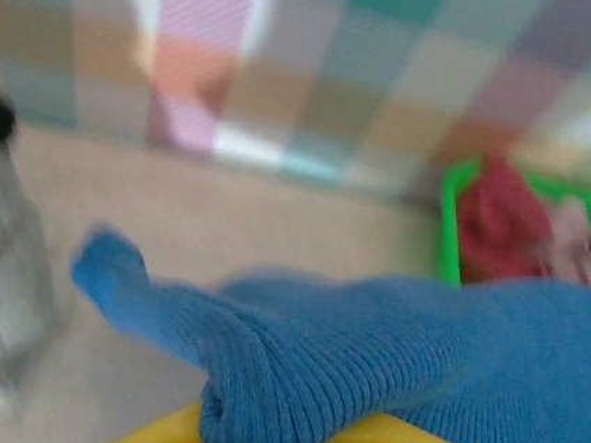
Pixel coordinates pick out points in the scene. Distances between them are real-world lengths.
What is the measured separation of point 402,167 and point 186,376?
0.38 m

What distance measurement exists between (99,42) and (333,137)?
0.956 feet

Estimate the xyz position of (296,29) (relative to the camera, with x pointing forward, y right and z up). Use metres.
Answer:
(0.550, 0.000, 0.195)

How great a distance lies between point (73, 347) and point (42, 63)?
318 mm

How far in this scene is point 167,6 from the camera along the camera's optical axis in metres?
0.53

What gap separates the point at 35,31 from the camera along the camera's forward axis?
22.24 inches

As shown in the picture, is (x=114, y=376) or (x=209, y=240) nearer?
(x=114, y=376)

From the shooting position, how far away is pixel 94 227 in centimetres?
60.5

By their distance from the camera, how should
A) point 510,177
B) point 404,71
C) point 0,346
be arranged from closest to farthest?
point 0,346 < point 404,71 < point 510,177

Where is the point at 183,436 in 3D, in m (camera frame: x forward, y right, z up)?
(0.071, -0.015, -0.028)

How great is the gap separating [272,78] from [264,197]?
158 millimetres

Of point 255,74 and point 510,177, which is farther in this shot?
point 510,177

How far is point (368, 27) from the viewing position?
54.3 centimetres

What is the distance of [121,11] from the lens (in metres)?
0.54

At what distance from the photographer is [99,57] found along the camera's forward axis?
0.59m

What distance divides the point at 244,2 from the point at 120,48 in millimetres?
151

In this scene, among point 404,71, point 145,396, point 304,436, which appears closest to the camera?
point 304,436

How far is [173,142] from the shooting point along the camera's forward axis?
2.284 feet

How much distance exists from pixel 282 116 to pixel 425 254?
261 millimetres

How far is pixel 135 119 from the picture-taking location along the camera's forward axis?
0.67 metres

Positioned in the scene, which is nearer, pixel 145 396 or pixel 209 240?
pixel 145 396

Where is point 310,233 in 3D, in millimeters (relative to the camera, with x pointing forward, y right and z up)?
(687, 18, -14)

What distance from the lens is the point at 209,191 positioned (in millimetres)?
677
